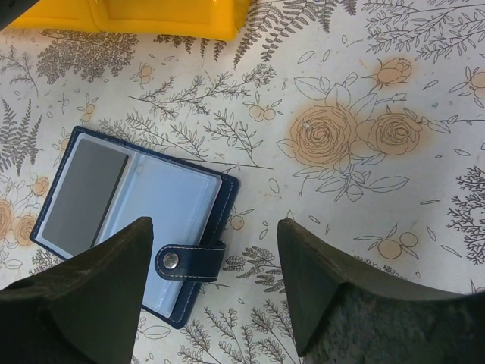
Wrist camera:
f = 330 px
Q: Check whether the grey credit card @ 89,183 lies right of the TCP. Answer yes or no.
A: no
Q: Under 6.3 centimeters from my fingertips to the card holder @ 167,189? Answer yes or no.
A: no
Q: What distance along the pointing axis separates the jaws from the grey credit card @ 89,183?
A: 8.2 centimeters
